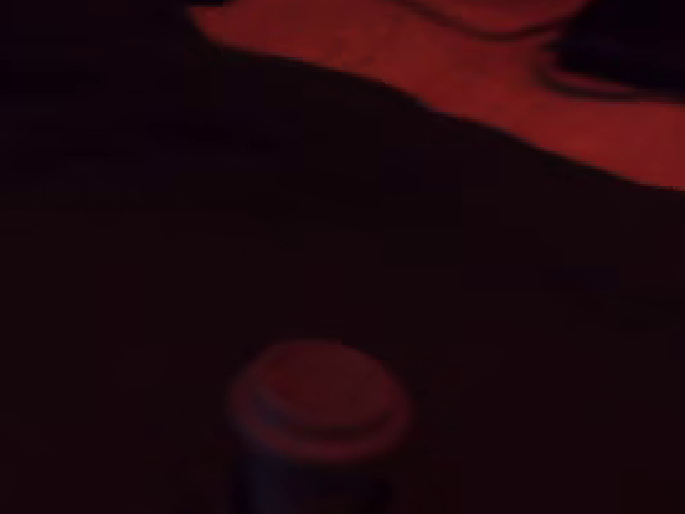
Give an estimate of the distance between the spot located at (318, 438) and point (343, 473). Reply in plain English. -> The 3D distance between the spot located at (318, 438) and point (343, 473) comes to 0.008 metres.
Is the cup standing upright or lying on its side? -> Upright
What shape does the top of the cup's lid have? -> It has a raised round rim around a sunken centre.
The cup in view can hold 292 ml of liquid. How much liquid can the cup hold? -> 292 ml
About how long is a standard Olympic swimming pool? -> 50 metres
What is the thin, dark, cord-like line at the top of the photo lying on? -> The bright red-lit surface
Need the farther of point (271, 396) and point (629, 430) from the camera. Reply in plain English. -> As for point (271, 396) and point (629, 430), the farther away is point (629, 430).
